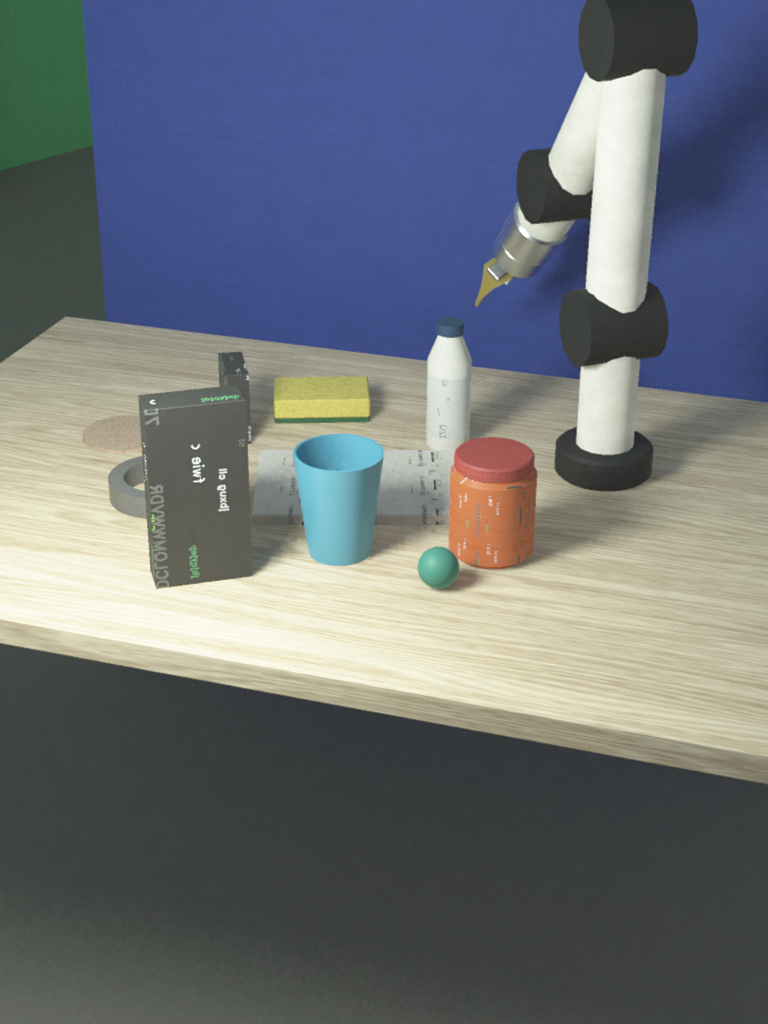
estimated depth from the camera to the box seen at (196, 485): 1.53 meters
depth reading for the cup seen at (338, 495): 1.57 meters
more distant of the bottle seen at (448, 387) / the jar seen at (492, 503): the bottle
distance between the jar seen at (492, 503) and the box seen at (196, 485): 0.28 meters
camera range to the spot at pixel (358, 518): 1.59 meters
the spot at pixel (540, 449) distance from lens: 1.85 meters
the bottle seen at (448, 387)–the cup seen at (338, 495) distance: 0.30 meters
